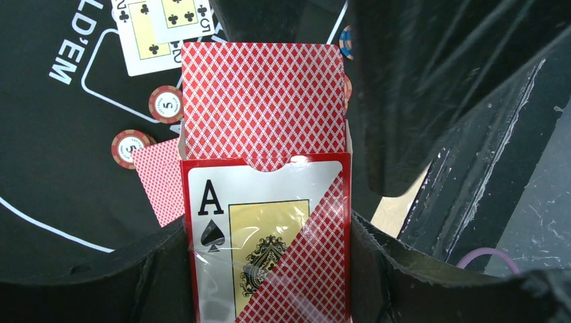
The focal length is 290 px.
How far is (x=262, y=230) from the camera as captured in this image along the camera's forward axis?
11.0cm

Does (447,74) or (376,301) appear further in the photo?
(376,301)

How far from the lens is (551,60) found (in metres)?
0.323

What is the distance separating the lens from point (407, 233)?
1.085ft

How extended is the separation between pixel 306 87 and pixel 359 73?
0.183 ft

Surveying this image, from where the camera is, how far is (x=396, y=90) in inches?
2.39

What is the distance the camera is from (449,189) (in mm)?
329

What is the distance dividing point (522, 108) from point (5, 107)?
1.841ft

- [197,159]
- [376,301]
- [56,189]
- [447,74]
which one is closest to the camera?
[447,74]

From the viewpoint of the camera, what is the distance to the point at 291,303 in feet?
0.374

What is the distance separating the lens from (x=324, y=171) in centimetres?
11.3

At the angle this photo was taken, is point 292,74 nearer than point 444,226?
Yes

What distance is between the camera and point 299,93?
11.5 centimetres

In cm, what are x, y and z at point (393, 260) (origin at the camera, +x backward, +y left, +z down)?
(-7.9, -2.9, 2.7)

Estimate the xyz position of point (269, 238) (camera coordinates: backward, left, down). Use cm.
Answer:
(-11.1, 0.8, 2.9)

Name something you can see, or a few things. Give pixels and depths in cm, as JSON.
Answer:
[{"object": "red card box", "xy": [266, 235], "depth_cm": 11.1}]

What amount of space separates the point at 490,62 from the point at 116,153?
12.46 inches

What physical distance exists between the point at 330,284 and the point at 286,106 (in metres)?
0.073
